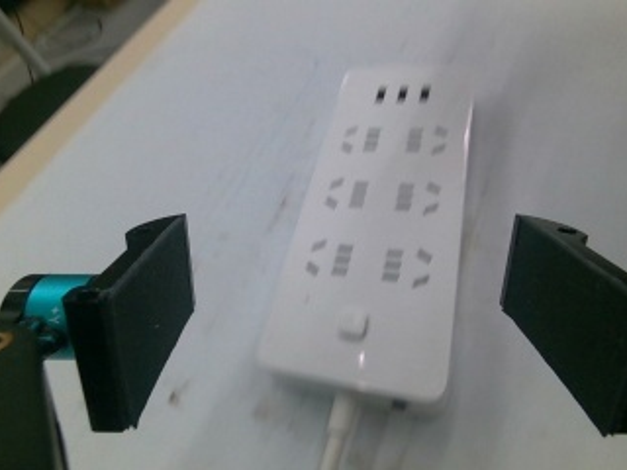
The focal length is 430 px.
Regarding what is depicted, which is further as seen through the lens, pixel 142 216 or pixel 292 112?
pixel 292 112

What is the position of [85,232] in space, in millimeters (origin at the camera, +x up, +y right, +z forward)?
(2, -176, 323)

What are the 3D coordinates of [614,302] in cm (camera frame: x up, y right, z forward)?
(-1.2, 5.1, 7.3)

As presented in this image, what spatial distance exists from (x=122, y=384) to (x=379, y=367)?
0.128 metres

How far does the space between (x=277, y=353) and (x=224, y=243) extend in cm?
11.1

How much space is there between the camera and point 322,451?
193 millimetres

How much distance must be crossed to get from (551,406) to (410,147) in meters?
0.156

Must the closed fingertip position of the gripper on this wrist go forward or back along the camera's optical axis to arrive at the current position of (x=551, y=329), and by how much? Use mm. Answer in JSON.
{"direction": "back", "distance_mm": 24}

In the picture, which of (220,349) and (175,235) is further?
(220,349)

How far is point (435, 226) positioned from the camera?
0.728ft

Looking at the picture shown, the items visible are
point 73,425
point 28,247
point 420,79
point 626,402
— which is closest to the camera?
point 626,402

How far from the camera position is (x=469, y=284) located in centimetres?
22.8

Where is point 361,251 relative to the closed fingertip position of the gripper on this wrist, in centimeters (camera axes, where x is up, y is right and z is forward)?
(-0.2, 1.6, 10.9)

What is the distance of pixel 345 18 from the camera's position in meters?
0.442

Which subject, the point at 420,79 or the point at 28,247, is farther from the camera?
the point at 28,247

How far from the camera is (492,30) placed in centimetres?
37.0

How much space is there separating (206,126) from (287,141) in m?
0.087

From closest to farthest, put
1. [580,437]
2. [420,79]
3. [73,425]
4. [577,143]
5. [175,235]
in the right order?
1. [175,235]
2. [580,437]
3. [73,425]
4. [577,143]
5. [420,79]

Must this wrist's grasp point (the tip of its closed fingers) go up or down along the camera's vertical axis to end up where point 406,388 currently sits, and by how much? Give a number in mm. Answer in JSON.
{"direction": "down", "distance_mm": 56}

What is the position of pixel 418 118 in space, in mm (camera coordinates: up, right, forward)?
(76, 68, 277)

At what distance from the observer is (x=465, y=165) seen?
24.2 centimetres

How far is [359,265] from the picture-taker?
216mm

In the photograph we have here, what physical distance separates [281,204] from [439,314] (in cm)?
14.4

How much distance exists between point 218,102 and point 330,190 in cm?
20.0

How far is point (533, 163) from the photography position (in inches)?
10.66

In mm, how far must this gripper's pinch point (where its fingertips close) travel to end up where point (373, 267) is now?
103

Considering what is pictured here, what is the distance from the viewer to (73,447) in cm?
21.8
